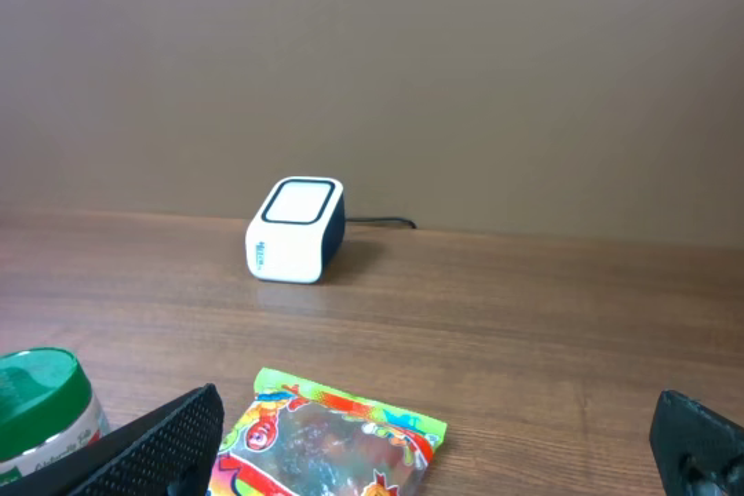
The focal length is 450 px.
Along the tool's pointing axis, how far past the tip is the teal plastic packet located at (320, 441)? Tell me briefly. Approx. 114 mm.
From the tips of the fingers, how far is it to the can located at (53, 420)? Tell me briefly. About 257 mm from the can located at (53, 420).
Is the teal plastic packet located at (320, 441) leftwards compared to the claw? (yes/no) Yes.
